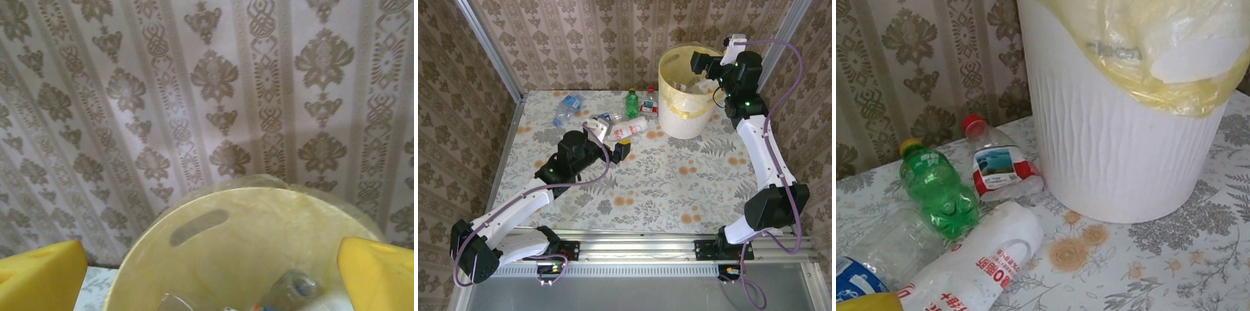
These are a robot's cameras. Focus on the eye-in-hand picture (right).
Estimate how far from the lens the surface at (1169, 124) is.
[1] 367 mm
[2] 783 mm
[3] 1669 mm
1
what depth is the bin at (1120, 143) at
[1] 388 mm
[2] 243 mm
1
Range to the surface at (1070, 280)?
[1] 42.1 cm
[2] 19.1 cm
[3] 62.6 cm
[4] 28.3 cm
1
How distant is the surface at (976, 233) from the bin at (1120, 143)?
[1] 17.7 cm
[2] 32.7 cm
1
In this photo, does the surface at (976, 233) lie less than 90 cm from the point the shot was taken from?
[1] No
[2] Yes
2
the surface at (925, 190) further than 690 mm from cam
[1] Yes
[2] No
2
